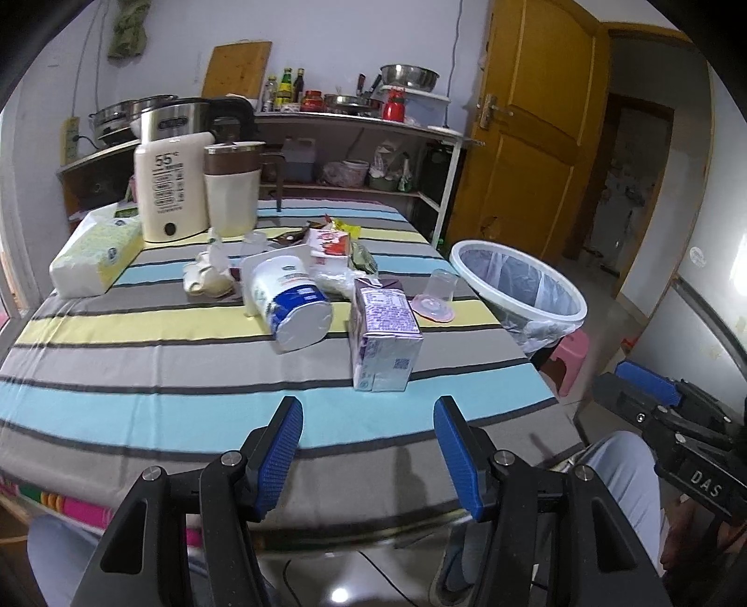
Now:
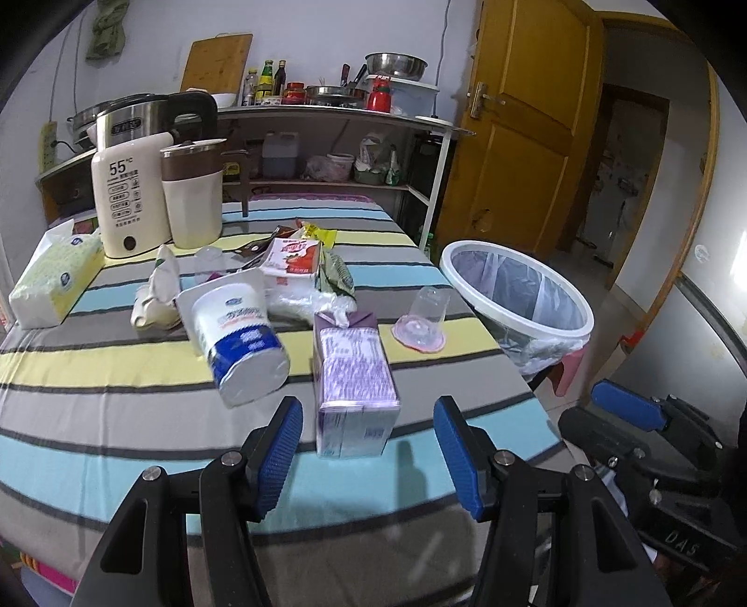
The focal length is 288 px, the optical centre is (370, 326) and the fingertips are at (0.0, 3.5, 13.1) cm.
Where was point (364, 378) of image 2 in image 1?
[396, 318]
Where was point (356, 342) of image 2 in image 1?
[388, 296]
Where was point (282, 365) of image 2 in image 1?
[327, 318]
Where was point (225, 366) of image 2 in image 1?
[283, 313]
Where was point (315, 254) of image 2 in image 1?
[346, 242]
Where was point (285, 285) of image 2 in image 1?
[323, 265]
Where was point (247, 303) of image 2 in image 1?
[299, 269]
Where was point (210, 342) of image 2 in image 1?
[270, 296]
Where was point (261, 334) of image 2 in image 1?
[313, 290]
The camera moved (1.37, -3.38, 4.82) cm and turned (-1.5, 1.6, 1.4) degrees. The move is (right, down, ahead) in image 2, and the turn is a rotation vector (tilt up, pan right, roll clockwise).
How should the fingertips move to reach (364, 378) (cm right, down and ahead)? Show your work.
Match in image 1: (396, 318)
Lens distortion: small
Without the rotation = (396, 318) rotated by (1.5, -1.6, -1.4) degrees = (388, 310)
Disparity in y = 310 - 378 = -68 px
Pixels from centre = 310 - 326 = -16 px
Depth = (focal length · move down - pixels from centre · move ahead) / disparity = (288 · (-3.38) - (-16) · 4.82) / (-68) = (-973.44 - (-77.12)) / (-68) = -896.32 / (-68) = 13.2 cm
Right of the camera = (x - centre x) · depth / focal length = (364 - 370) · 13.2 / 288 = -0.3 cm
Down from the camera = (y - centre y) · depth / focal length = (378 - 326) · 13.2 / 288 = 2.4 cm
Offset = (right, down, depth) - fingertips = (-0.3, 2.4, 13.2) - (0.0, 3.5, 13.1) = (-0.3, -1.1, 0.1) cm
Is that point where the fingertips would close? yes
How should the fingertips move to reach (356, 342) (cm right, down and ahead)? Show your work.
Match in image 1: (388, 296)
Lens distortion: small
Without the rotation = (388, 296) rotated by (1.5, -1.6, -1.4) degrees = (379, 288)
Disparity in y = 288 - 342 = -54 px
Pixels from centre = 288 - 326 = -38 px
Depth = (focal length · move down - pixels from centre · move ahead) / disparity = (288 · (-3.38) - (-38) · 4.82) / (-54) = (-973.44 - (-183.16)) / (-54) = -790.28 / (-54) = 14.6 cm
Right of the camera = (x - centre x) · depth / focal length = (356 - 370) · 14.6 / 288 = -0.7 cm
Down from the camera = (y - centre y) · depth / focal length = (342 - 326) · 14.6 / 288 = 0.8 cm
Offset = (right, down, depth) - fingertips = (-0.7, 0.8, 14.6) - (0.0, 3.5, 13.1) = (-0.7, -2.7, 1.5) cm
Is that point where the fingertips would close? no
